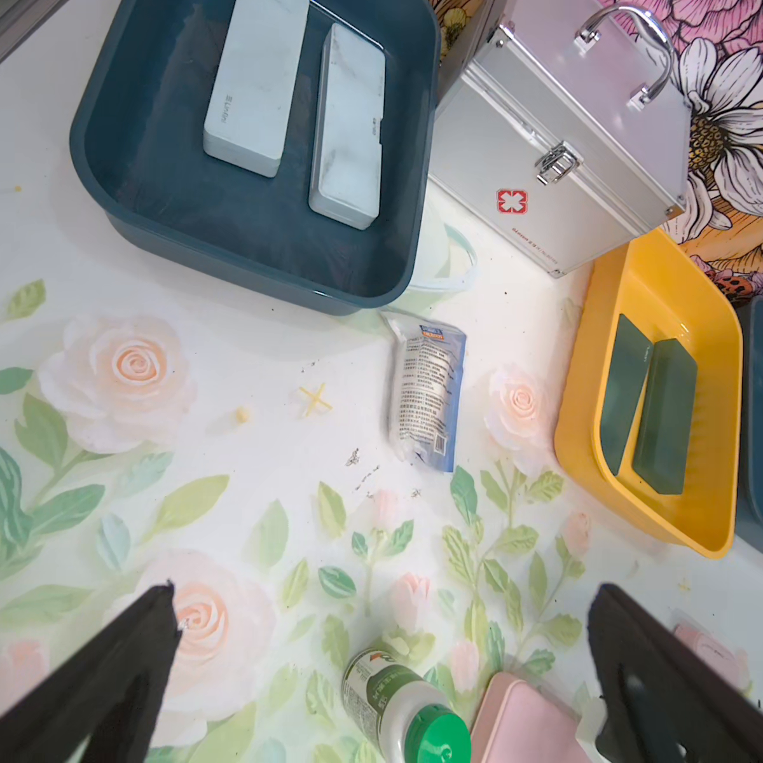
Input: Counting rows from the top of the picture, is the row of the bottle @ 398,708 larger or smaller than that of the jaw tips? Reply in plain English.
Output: The row number is larger for the bottle @ 398,708.
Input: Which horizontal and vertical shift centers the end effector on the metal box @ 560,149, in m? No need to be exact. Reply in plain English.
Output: Translate 0.16 meters to the right and 0.08 meters up.
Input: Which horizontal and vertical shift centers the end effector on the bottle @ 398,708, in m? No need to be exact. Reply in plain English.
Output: Translate 0.01 meters to the right and 0.22 meters down.
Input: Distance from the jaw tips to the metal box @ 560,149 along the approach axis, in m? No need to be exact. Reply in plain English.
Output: Roughly 0.39 meters ahead of the tips.
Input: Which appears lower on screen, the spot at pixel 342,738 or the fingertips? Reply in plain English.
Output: The spot at pixel 342,738 is lower in the picture.
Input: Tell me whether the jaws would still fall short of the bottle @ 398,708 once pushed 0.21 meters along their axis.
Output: no
